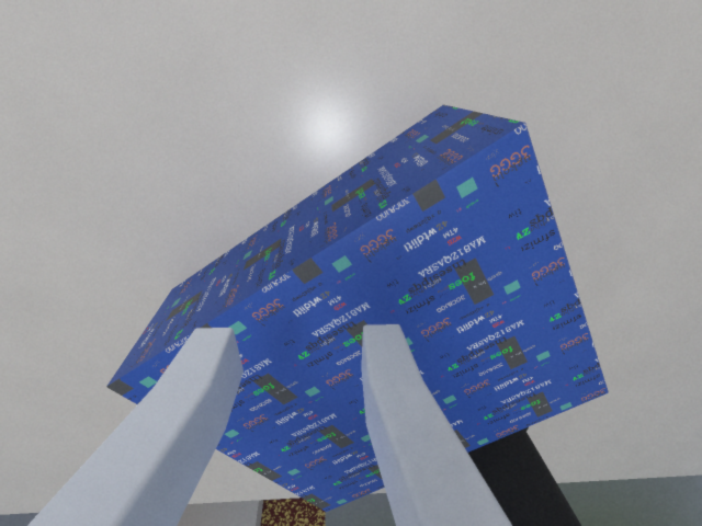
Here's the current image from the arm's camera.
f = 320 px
Prompt: Taking 9 cm as the threshold, is the box located at (407,260) beyond it from the camera?
A) No
B) Yes
Response: B

Prompt: Can you tell how far pixel (377,506) is from the camera?
A) 188 cm
B) 110 cm
Response: A

Prompt: Depth comparison between pixel (185,236) and pixel (694,403): which is farther?
A) pixel (694,403)
B) pixel (185,236)
Response: A

Prompt: Give me the range from the camera to pixel (225,477).
A) 35 cm
B) 71 cm
Response: A

Prompt: How far is pixel (68,294) from where the picture was taken?
A) 21 cm
B) 31 cm
Response: A

Prompt: From where this photo was taken, how far away is pixel (270,0)?
A) 15 cm
B) 10 cm
Response: A

Prompt: how far away is pixel (80,312) from the camera in this shot
A) 42 cm
B) 78 cm
C) 22 cm
D) 147 cm
Response: C

Prompt: Determine the distance from the box located at (407,260) to pixel (80,312).
A) 41 cm
B) 24 cm
Response: B

